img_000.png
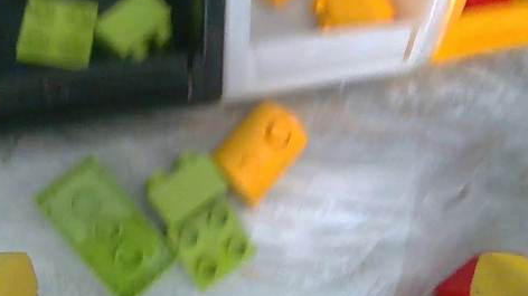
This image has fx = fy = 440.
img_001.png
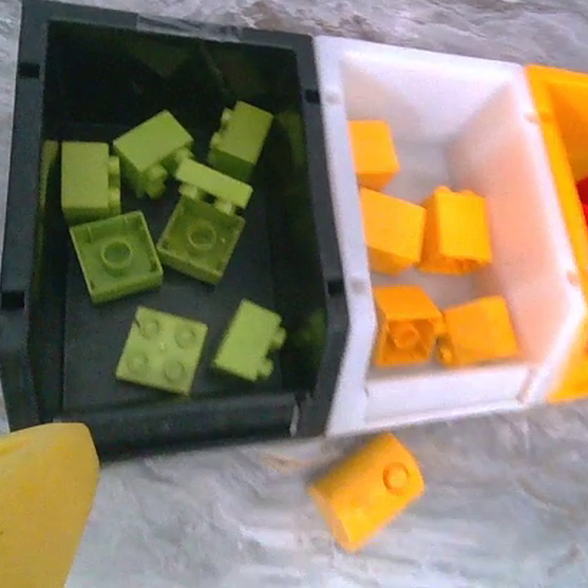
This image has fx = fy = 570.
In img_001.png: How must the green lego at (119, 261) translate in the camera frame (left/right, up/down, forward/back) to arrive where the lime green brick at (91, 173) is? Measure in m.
left: 0.011, up: 0.040, back: 0.004
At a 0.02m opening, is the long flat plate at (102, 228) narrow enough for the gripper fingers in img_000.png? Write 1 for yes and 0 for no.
0
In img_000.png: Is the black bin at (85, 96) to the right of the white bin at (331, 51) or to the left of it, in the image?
left
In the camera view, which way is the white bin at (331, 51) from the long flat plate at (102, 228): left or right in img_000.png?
right
